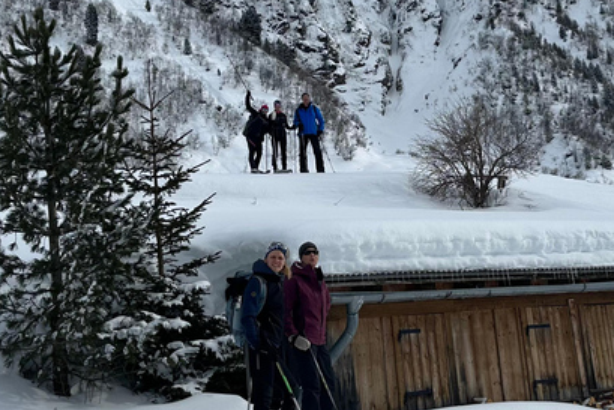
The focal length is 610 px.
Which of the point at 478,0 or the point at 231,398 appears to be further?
the point at 478,0

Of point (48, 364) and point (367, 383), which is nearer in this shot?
point (48, 364)

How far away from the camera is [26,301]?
606 cm

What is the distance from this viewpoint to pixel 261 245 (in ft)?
24.2

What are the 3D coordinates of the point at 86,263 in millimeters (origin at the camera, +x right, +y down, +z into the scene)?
(-2200, 585, 5927)

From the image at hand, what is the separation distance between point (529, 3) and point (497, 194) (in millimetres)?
50020

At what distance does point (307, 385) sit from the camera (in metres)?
4.97

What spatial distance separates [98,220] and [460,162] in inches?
417

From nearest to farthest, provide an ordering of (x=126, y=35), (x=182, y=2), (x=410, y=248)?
(x=410, y=248), (x=126, y=35), (x=182, y=2)

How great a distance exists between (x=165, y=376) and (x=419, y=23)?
196ft

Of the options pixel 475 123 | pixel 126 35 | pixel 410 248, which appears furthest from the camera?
pixel 126 35

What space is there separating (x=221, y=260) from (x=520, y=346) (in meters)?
4.10

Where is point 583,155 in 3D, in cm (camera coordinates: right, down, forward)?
(1853, -352, 4395)

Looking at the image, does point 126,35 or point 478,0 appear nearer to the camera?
point 126,35

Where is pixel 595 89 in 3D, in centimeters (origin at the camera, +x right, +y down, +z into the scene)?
(2261, -933, 5093)

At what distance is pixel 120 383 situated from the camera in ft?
23.1

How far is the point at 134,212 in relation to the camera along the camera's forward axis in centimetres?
628

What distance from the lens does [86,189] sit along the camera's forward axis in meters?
6.10

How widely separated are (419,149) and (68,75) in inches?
428

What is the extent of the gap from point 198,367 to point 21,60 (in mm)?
3851

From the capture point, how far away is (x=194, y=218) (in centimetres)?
703

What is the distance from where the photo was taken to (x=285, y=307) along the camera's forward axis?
4.91 meters

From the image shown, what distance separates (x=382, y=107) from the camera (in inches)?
2141
